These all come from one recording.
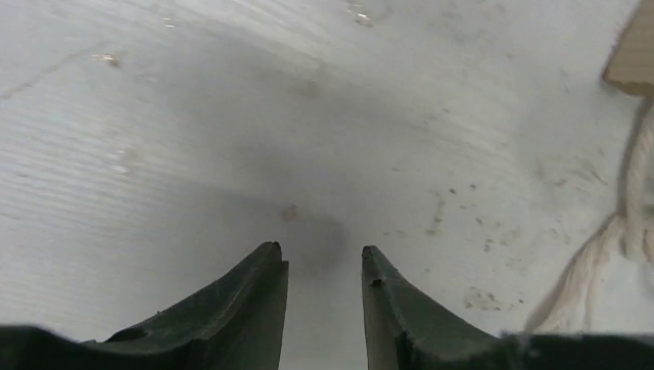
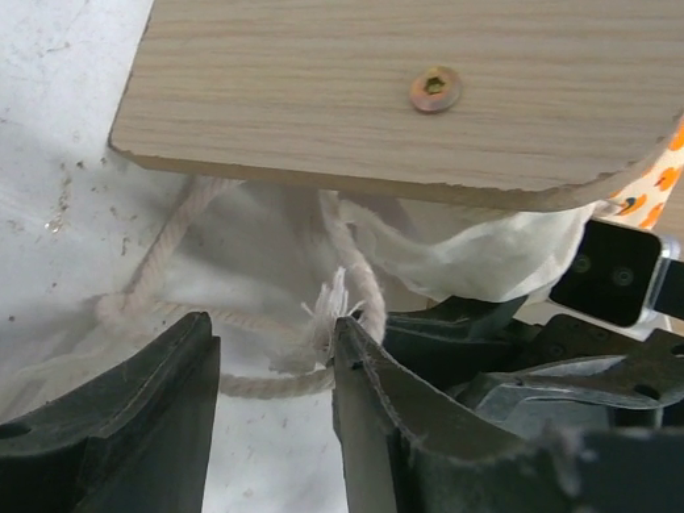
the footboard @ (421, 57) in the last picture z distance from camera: 14 cm
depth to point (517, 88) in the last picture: 13 cm
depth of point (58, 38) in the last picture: 15 cm
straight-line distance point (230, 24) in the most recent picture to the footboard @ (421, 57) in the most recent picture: 6 cm
